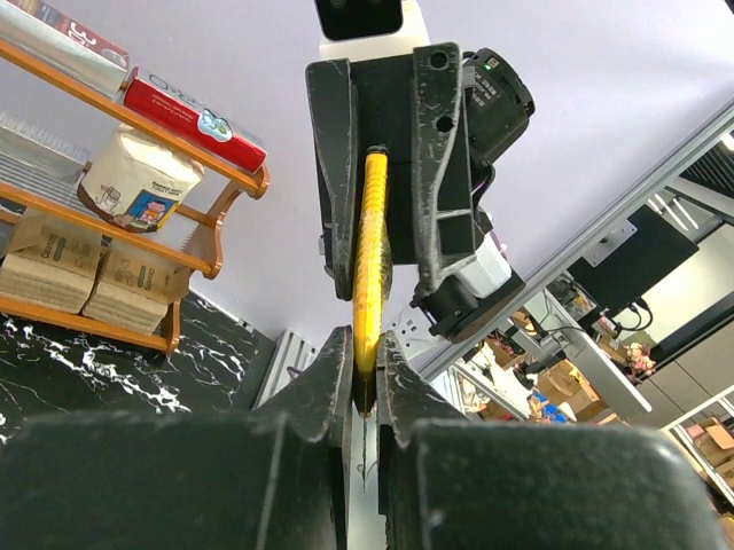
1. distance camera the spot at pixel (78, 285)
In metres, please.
I'd estimate 0.587 metres.
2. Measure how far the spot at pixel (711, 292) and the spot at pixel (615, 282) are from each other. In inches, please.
Somewhere around 182.2 inches.
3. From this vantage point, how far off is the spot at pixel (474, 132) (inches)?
The spot at pixel (474, 132) sits about 11.6 inches away.
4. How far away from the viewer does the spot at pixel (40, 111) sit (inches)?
Looks like 30.7 inches.
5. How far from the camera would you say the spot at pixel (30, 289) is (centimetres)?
Maybe 56.2 centimetres.
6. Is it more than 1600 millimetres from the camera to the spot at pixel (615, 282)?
No.
